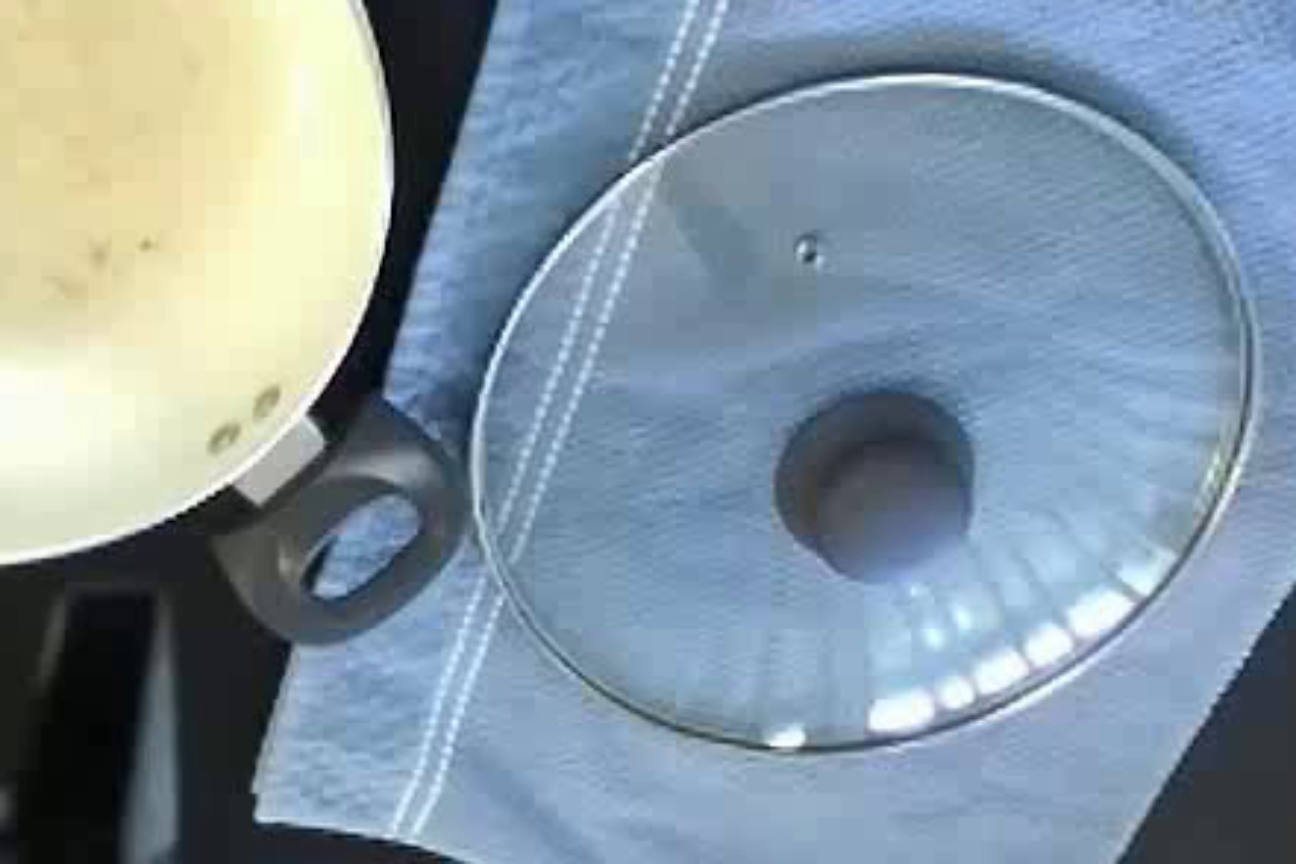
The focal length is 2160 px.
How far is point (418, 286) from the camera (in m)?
0.692
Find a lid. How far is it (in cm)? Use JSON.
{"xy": [862, 409], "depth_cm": 69.5}
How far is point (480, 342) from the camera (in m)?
0.705
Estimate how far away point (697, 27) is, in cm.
65.2
